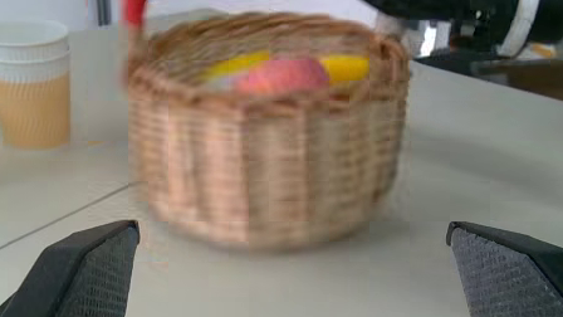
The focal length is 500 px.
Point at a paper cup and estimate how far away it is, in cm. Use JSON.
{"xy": [27, 82], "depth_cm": 38.5}
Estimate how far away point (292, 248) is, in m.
0.32
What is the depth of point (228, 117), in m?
0.26
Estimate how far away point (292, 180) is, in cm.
28.4
